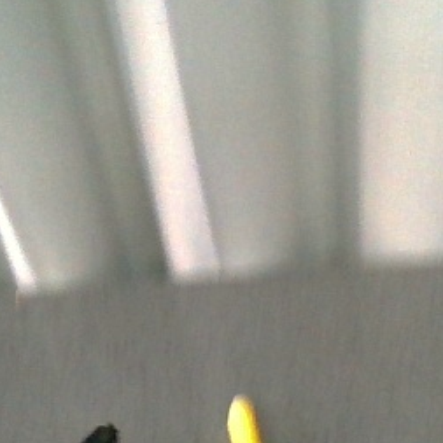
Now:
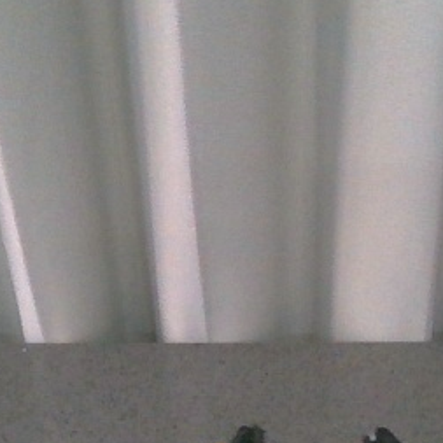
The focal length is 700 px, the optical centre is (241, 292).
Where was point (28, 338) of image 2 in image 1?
[19, 284]
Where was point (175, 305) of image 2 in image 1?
[179, 232]
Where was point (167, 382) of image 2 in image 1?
[177, 324]
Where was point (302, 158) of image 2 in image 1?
[313, 48]
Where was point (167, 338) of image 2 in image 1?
[173, 270]
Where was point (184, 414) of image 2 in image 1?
[199, 362]
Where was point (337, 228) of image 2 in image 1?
[360, 130]
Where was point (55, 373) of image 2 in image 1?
[52, 323]
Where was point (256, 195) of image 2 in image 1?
[262, 98]
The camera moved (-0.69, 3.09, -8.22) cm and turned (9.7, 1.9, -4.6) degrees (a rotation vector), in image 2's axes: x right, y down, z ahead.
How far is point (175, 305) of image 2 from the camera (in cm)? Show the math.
In image 1: (179, 232)
Lens distortion: small
Without the rotation = (179, 232) rotated by (-9.7, -1.9, 4.6) degrees = (156, 345)
Disparity in y = 345 − 305 = 40 px
Pixels from centre = 345 − 292 = 53 px
Depth = (focal length × move down − pixels from centre × move ahead) ÷ disparity = (700 × 3.09 − 53 × (-8.22)) ÷ 40 = (2163 − (-435.66)) ÷ 40 = 2598.66 ÷ 40 = 65.0 cm
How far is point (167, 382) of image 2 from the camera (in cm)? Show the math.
In image 1: (177, 324)
Lens distortion: small
Without the rotation = (177, 324) rotated by (-9.7, -1.9, 4.6) degrees = (145, 439)
Disparity in y = 439 − 382 = 57 px
Pixels from centre = 439 − 292 = 147 px
Depth = (focal length × move down − pixels from centre × move ahead) ÷ disparity = (700 × 3.09 − 147 × (-8.22)) ÷ 57 = (2163 − (-1208.34)) ÷ 57 = 3371.34 ÷ 57 = 59.1 cm
